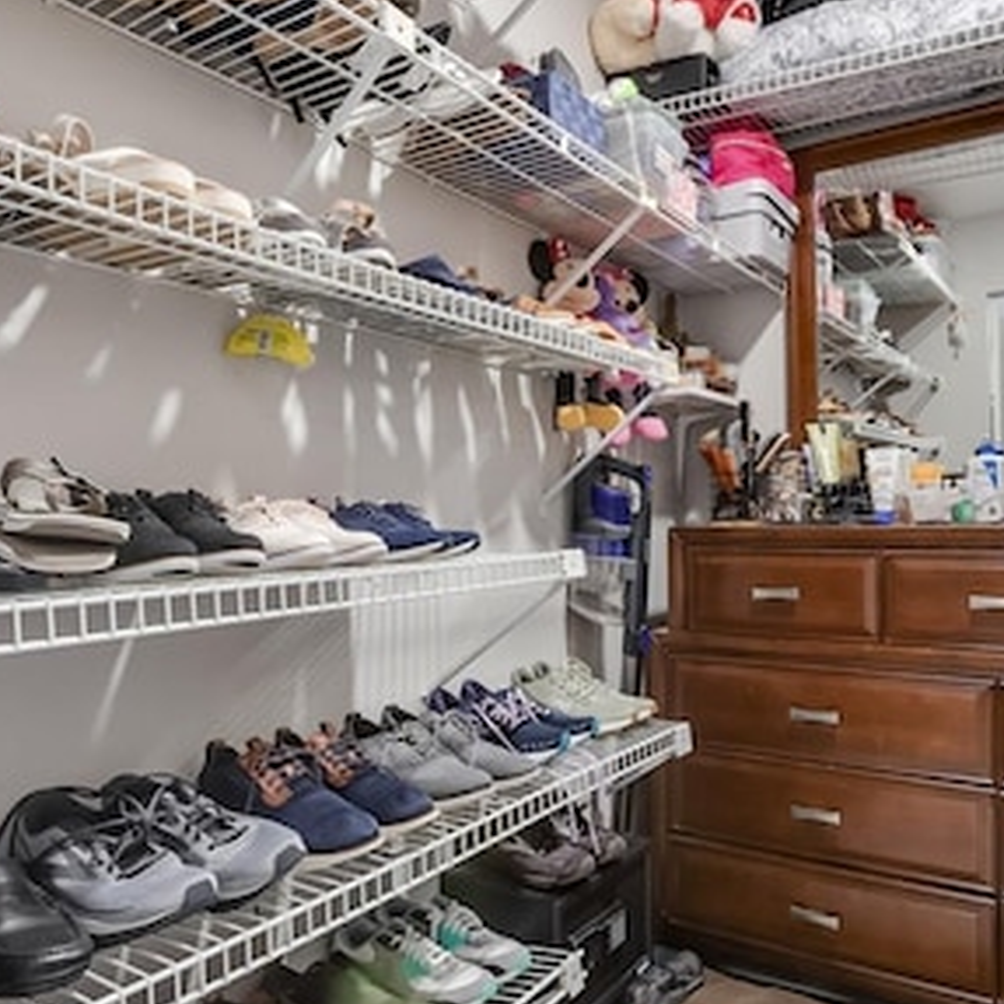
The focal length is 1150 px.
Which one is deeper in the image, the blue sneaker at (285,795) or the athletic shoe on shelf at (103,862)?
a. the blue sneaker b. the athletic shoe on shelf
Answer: a
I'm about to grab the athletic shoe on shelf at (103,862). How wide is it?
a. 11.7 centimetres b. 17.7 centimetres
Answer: a
